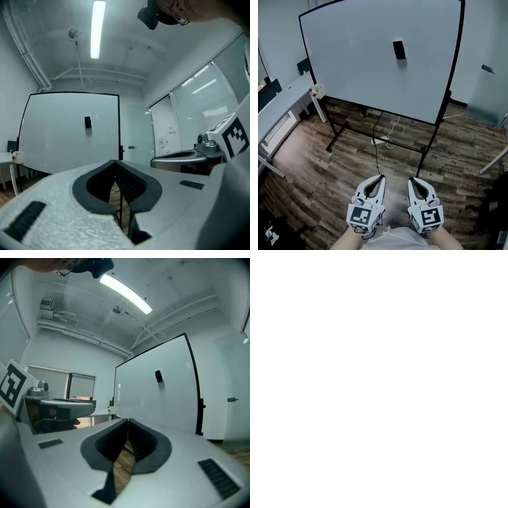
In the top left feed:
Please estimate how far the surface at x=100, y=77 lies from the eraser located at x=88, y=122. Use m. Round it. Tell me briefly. approx 2.3m
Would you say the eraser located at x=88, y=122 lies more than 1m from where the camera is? No
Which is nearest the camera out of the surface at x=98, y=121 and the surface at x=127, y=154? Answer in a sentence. The surface at x=98, y=121 is closest.
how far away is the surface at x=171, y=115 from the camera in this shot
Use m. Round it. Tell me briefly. Roughly 1.8m.
